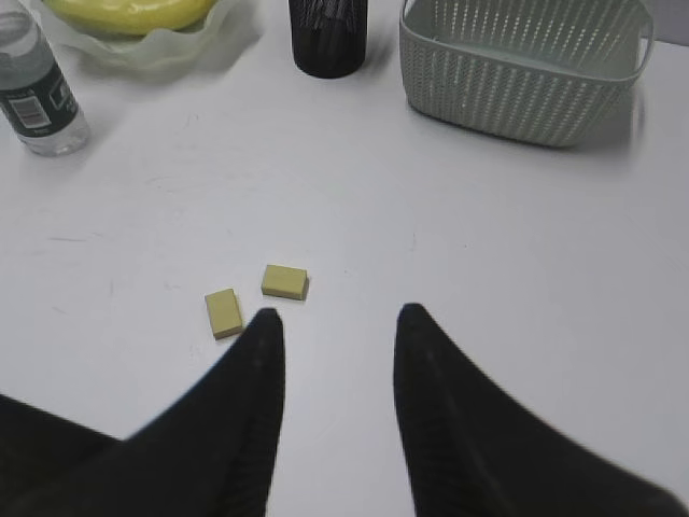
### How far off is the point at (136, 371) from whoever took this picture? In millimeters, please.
The depth is 358 mm.

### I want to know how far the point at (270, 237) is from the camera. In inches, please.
The depth is 16.5 in.

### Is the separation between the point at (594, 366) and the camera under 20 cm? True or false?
False.

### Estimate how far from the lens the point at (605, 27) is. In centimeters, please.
Roughly 49.4 cm.

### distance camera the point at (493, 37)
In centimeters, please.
It's roughly 54.1 cm from the lens.

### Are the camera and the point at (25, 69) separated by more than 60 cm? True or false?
False.

